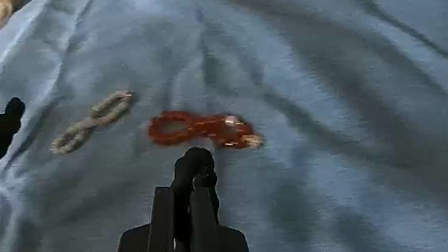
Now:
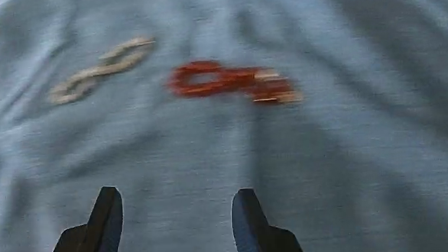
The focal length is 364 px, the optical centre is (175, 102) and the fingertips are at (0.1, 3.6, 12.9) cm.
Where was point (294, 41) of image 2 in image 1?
[256, 86]
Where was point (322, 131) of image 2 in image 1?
[278, 170]
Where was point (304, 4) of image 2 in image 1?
[266, 47]
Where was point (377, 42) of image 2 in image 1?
[332, 79]
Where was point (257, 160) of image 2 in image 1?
[222, 200]
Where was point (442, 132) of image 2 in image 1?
[392, 164]
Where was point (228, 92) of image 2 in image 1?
[198, 139]
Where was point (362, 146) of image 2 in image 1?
[314, 182]
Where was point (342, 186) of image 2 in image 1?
[295, 220]
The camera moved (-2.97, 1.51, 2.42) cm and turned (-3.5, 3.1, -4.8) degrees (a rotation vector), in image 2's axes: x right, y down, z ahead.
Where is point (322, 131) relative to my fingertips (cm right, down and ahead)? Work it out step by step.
In image 1: (278, 170)
Lens distortion: large, but it has little effect on this depth
With the camera's turn undone = (278, 170) rotated by (3.5, -3.1, 4.8) degrees = (251, 154)
Parallax in x = 251 - 322 = -71 px
Pixels from centre = 251 - 175 = 76 px
Depth = (focal length * move right - pixels from centre * move ahead) / parallax = (364 * (-2.97) - 76 * 2.42) / (-71) = (-1081.08 - 183.92) / (-71) = -1265 / (-71) = 17.8 cm
Right of the camera ≈ 7.6 cm
Down from the camera ≈ 1.5 cm
From the fingertips = (right, down, depth) - fingertips = (7.6, 1.5, 17.8) - (0.1, 3.6, 12.9) = (7.5, -2.1, 4.9) cm
If I closed now, would that point be between the fingertips? no
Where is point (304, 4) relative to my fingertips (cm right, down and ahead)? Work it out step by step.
In image 1: (266, 47)
Lens distortion: too large to triangulate
Depth by eye ≈ 21.1 cm
Right of the camera ≈ 8.0 cm
Down from the camera ≈ -6.1 cm
From the fingertips = (right, down, depth) - fingertips = (8.0, -6.1, 21.1) - (0.1, 3.6, 12.9) = (7.9, -9.7, 8.2) cm
If I closed now, would that point be between the fingertips? no
